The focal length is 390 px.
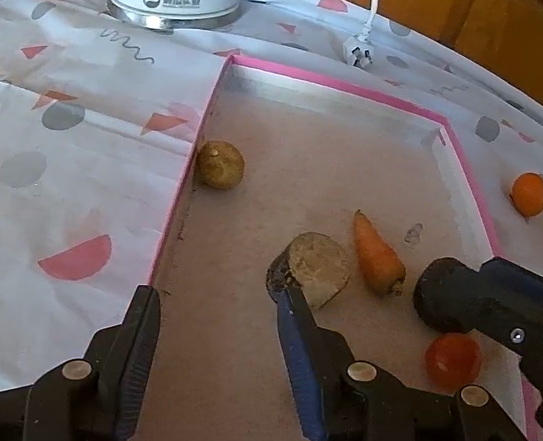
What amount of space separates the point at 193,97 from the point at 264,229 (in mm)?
121

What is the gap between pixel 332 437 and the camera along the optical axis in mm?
68

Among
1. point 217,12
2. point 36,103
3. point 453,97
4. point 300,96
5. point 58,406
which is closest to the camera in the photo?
point 58,406

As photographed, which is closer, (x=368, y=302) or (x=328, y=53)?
(x=368, y=302)

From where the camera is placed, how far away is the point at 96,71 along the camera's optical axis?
0.838 ft

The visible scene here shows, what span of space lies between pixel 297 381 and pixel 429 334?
0.124m

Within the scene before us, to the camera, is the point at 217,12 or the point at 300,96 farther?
the point at 217,12

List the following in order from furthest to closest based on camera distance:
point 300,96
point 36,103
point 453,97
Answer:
point 453,97
point 300,96
point 36,103

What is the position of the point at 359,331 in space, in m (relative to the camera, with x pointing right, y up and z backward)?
(0.043, -0.053, -0.178)

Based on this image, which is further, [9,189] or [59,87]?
[59,87]

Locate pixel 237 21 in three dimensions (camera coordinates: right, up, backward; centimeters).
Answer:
(-3.1, 21.3, -37.5)

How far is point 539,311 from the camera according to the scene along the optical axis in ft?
0.332

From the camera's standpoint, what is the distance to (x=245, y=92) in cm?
27.4

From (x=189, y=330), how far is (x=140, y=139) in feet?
0.413

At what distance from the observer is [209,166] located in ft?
0.640

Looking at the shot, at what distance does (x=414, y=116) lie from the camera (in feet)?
0.930

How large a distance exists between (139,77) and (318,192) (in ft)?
0.512

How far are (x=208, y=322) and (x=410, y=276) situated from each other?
0.116 m

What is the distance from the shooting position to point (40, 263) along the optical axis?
15.5cm

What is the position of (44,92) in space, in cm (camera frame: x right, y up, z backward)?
(-16.0, 9.0, -22.9)

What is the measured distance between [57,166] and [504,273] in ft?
0.767

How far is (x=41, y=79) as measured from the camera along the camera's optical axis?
0.239 m

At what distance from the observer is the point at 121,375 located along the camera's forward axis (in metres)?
0.073
